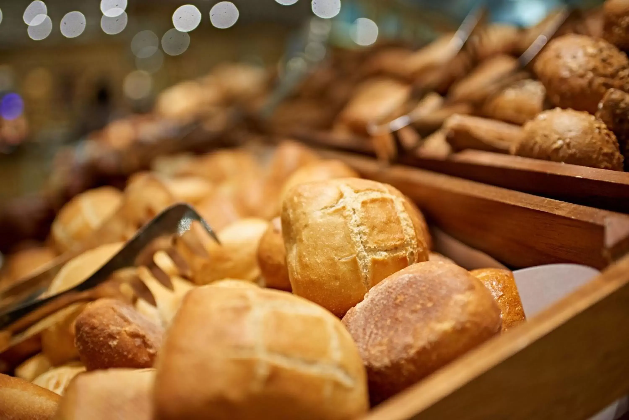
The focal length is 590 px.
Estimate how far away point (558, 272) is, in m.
0.338
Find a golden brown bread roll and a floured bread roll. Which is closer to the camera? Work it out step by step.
Golden brown bread roll: pixel (419, 324), depth ~ 31.0 cm
Floured bread roll: pixel (348, 239), depth ~ 38.4 cm
Depths: 31.0 < 38.4
Answer: golden brown bread roll
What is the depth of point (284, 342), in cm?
27.7
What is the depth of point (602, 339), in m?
0.282
